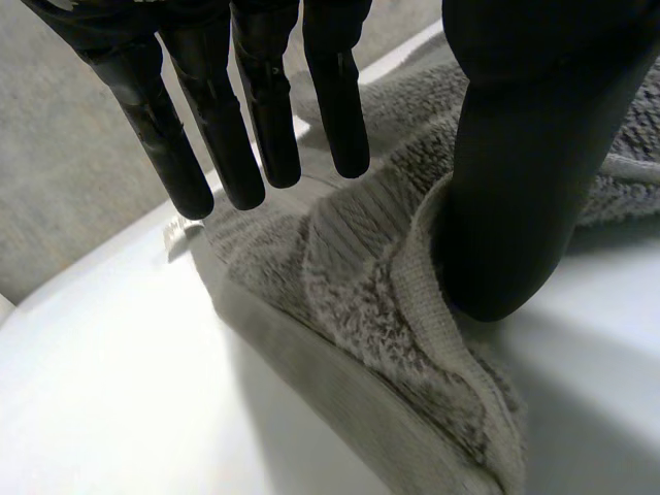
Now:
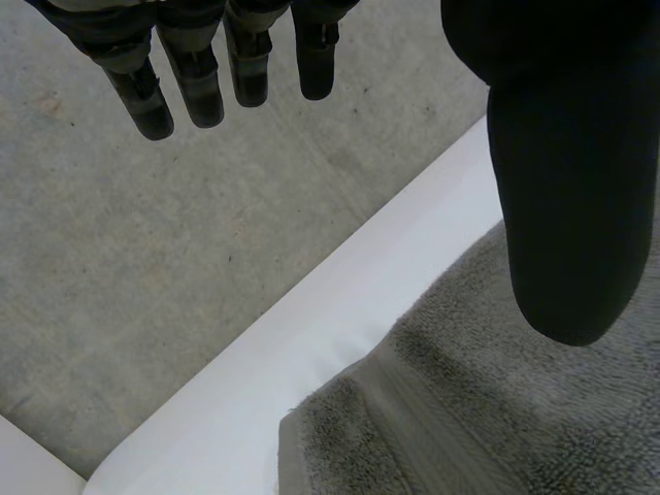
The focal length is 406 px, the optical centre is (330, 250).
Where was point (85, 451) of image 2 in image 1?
[15, 281]
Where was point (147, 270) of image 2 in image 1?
[86, 110]
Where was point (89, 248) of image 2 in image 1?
[20, 73]
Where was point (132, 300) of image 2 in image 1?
[68, 138]
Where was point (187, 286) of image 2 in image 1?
[127, 134]
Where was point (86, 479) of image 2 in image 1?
[15, 304]
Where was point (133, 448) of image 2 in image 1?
[63, 277]
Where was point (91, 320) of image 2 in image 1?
[22, 151]
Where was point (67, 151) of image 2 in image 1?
out of view
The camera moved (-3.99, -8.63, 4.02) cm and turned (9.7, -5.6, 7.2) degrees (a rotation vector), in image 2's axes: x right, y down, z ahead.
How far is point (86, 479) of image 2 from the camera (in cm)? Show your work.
Match in image 1: (15, 304)
Lens distortion: small
Without the rotation = (15, 304) rotated by (-9.7, 5.6, -7.2) degrees = (75, 406)
Parallax in y = 406 - 479 = -73 px
Pixels from centre = 406 - 250 = 156 px
Depth = (focal length * move down - pixels from centre * move ahead) / parallax = (406 * (-8.63) - 156 * 4.02) / (-73) = (-3503.78 - 627.12) / (-73) = -4130.9 / (-73) = 56.6 cm
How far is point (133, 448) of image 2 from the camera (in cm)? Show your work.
Match in image 1: (63, 277)
Lens distortion: small
Without the rotation = (63, 277) rotated by (-9.7, 5.6, -7.2) degrees = (119, 374)
Parallax in y = 374 - 448 = -74 px
Pixels from centre = 374 - 250 = 124 px
Depth = (focal length * move down - pixels from centre * move ahead) / parallax = (406 * (-8.63) - 124 * 4.02) / (-74) = (-3503.78 - 498.48) / (-74) = -4002.26 / (-74) = 54.1 cm
